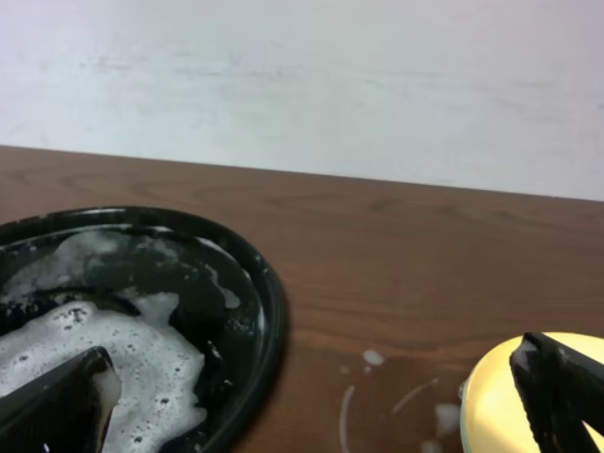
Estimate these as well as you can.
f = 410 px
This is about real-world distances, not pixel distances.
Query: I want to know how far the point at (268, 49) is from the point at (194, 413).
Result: 45.4cm
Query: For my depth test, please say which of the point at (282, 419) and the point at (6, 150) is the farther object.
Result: the point at (6, 150)
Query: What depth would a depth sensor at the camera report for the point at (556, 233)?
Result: 49.1cm
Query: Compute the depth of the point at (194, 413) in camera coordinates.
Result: 26.4cm
